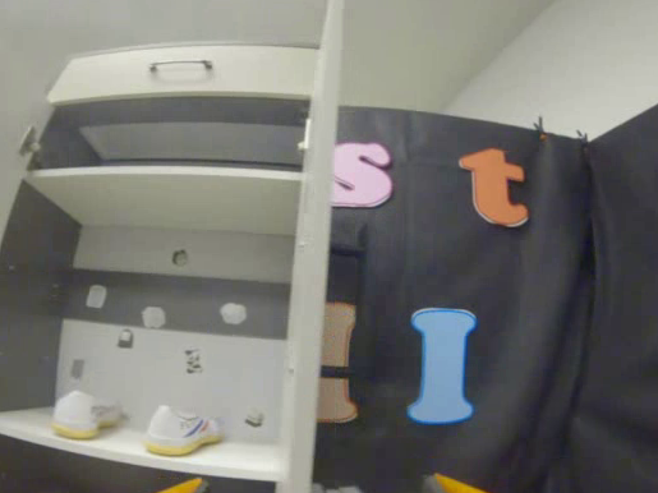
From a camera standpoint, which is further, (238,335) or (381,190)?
(381,190)

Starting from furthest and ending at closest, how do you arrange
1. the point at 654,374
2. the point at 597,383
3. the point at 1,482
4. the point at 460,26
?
the point at 460,26
the point at 597,383
the point at 654,374
the point at 1,482

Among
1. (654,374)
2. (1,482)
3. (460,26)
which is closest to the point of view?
(1,482)

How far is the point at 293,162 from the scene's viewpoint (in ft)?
2.864

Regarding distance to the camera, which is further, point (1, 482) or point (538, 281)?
point (538, 281)

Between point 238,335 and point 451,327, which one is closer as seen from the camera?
point 238,335

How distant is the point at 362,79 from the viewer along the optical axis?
2417 millimetres

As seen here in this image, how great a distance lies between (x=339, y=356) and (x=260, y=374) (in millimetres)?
239

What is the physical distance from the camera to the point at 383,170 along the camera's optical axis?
1.116m

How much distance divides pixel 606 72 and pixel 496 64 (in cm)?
95.8

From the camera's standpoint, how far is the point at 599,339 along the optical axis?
0.905 m

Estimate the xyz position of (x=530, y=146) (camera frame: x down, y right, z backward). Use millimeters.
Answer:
(-387, 637, -1174)

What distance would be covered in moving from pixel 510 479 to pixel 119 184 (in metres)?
1.179

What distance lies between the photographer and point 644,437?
25.10 inches

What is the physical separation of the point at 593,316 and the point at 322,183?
1031 millimetres

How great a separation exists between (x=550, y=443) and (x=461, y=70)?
227.0cm

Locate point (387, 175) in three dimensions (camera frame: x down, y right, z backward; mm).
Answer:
(-224, 160, -1110)

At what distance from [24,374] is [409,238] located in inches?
37.21

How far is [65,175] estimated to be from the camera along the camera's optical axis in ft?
1.896

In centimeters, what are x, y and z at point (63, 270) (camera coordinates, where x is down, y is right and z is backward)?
(3.3, -55.9, -73.8)

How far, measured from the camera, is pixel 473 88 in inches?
87.81

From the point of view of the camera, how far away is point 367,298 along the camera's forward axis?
0.985 m

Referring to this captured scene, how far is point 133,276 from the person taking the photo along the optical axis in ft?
2.595
